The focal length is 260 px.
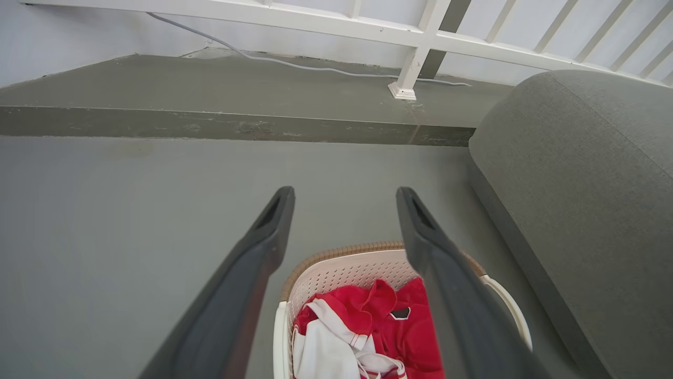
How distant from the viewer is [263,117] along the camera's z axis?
581mm

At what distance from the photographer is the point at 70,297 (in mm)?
350

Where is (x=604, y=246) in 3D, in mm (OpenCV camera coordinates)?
(365, 87, 330)

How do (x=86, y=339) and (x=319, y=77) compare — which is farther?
(x=319, y=77)

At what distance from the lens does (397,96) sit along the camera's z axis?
2.432ft

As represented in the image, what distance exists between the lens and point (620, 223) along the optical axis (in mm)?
316

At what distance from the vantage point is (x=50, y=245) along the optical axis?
386 mm

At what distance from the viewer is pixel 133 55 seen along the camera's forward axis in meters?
0.64

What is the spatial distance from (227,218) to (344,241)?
0.23m

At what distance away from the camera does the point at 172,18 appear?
0.62 m

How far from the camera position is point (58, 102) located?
48.5cm

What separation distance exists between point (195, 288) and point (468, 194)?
2.039ft

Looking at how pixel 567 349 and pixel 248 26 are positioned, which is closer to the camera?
pixel 567 349

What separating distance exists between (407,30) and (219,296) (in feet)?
2.31

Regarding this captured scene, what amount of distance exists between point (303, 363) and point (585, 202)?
446mm

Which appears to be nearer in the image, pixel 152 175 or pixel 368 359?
pixel 368 359

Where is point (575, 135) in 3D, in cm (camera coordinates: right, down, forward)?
(36.9, -7.1, 38.0)
